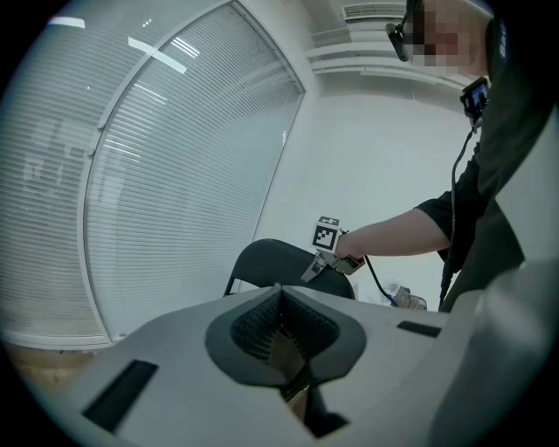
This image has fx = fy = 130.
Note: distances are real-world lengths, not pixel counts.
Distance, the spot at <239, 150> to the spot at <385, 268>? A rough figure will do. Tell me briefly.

Close to 52 inches.

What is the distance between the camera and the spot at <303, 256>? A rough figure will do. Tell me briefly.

Maybe 16 inches.

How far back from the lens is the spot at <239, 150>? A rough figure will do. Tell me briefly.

The camera is 31 inches from the spot at <239, 150>.

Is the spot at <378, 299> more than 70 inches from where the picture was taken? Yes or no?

no

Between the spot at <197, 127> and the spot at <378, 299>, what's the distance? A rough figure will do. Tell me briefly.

About 63 inches.

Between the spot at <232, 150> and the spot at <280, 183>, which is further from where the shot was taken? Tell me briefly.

The spot at <280, 183>, it's more distant.

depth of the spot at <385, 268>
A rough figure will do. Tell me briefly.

Roughly 32 inches from the viewpoint.

